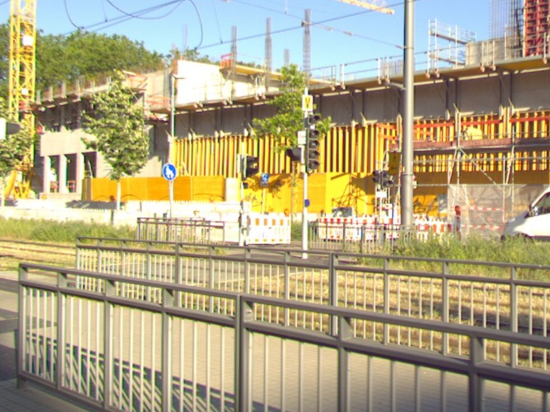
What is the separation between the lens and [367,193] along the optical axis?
34023 millimetres

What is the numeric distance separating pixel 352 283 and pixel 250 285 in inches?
70.9

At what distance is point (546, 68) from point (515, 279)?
20.0m

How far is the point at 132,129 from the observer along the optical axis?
93.9 ft

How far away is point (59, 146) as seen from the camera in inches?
2778

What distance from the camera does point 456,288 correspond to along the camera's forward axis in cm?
1155

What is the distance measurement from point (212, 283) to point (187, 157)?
39.6 metres

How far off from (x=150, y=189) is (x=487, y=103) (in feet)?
62.5

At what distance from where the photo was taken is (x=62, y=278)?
42.3ft

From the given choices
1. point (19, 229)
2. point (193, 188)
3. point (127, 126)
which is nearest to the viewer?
point (127, 126)

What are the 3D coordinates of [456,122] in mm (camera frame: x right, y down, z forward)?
(7577, -3389, 27898)

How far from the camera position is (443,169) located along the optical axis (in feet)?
101

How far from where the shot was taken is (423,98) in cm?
3458

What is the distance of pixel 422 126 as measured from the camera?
1371 inches

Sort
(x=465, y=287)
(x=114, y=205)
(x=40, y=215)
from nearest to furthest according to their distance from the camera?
(x=465, y=287) → (x=40, y=215) → (x=114, y=205)

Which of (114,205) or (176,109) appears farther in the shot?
(176,109)

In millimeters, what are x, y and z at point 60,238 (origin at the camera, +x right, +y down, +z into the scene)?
(-7801, 1125, 27365)

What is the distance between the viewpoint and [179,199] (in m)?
30.8

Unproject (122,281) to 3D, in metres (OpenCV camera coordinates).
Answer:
(-2.57, 1.27, 12.62)

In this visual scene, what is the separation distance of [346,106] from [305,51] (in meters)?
4.93

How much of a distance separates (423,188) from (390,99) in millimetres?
6720

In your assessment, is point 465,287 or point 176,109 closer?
point 465,287

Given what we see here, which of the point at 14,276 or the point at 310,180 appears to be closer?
the point at 14,276
